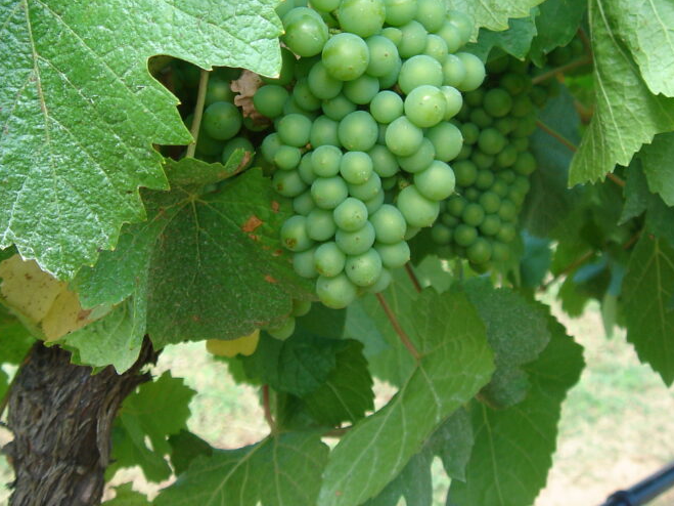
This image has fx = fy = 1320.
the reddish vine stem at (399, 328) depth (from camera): 23.6 in
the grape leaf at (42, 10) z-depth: 16.8 in
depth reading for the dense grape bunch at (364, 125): 17.8 in
